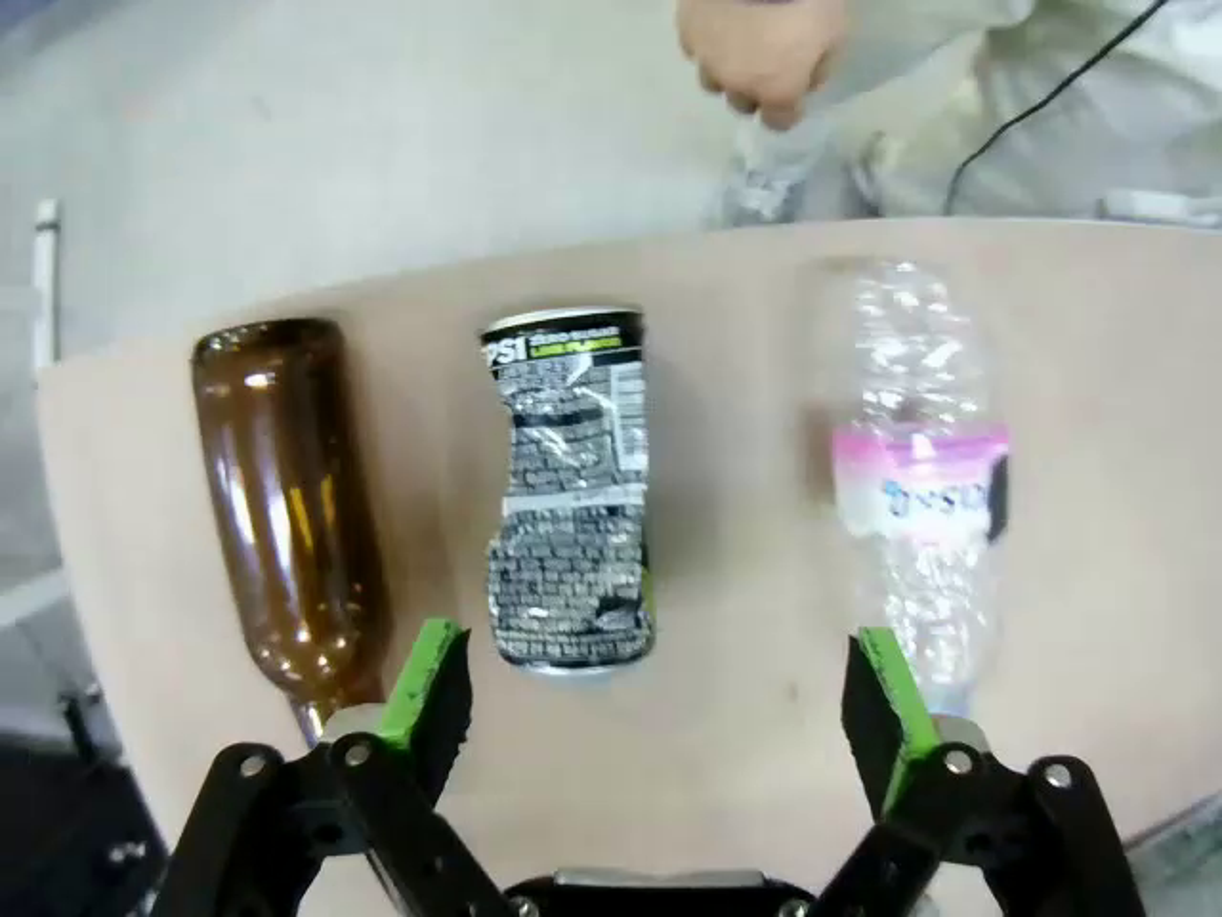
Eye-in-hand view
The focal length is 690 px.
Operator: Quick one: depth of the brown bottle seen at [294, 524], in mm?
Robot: Roughly 195 mm from the viewpoint.
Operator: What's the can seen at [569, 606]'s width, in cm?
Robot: Roughly 4.0 cm.
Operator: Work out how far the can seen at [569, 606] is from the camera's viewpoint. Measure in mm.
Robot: It's 201 mm away.
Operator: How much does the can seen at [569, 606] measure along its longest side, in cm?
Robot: 10.6 cm.
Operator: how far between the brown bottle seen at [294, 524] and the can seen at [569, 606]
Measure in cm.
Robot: approx 8.7 cm
